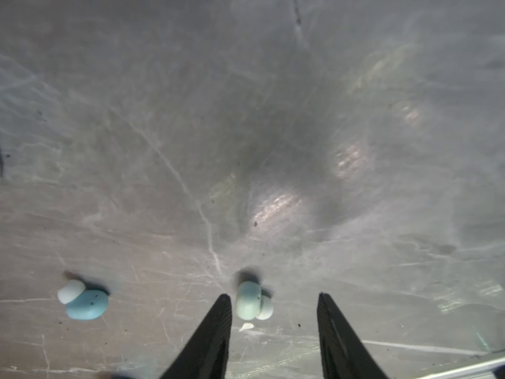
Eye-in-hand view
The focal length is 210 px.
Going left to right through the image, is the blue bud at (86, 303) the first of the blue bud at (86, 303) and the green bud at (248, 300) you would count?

yes

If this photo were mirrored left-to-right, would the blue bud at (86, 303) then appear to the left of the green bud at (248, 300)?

no

